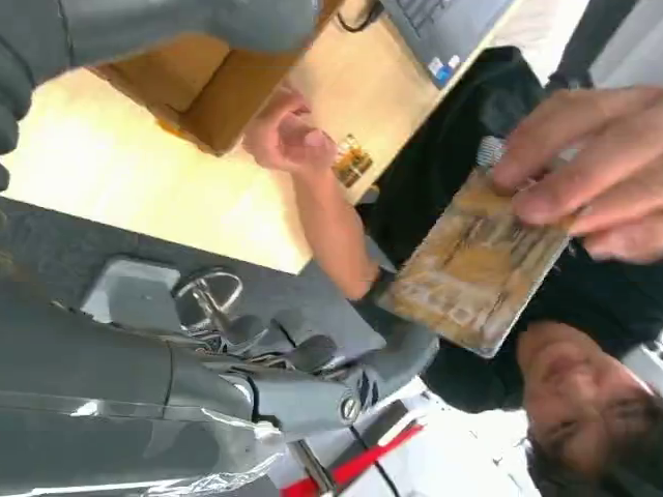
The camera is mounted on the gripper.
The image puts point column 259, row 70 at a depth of 30.8 centimeters.
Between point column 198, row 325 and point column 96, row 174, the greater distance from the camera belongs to point column 198, row 325.
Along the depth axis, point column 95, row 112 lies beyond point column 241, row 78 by 5.4 centimeters.
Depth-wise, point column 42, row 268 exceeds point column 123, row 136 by 84.7 centimeters.
